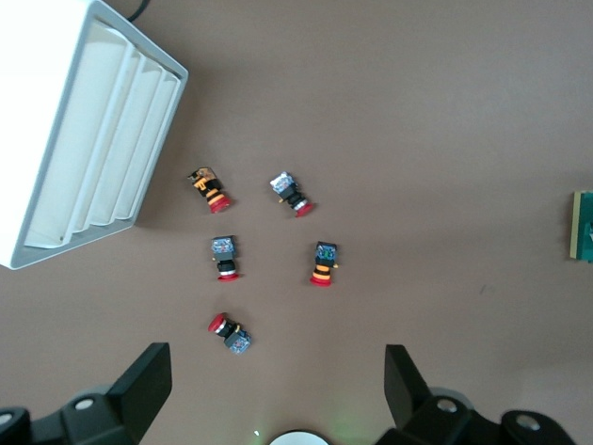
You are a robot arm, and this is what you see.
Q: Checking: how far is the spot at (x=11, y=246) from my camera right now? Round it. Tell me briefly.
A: Approximately 0.37 meters.
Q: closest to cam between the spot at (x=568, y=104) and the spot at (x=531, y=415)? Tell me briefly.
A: Closer: the spot at (x=531, y=415)
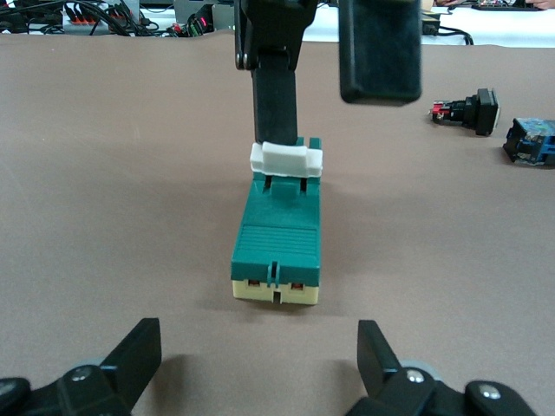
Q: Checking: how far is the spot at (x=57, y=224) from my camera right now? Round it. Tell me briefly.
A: Approximately 0.22 meters.
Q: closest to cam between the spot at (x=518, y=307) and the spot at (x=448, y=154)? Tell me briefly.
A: Closer: the spot at (x=518, y=307)
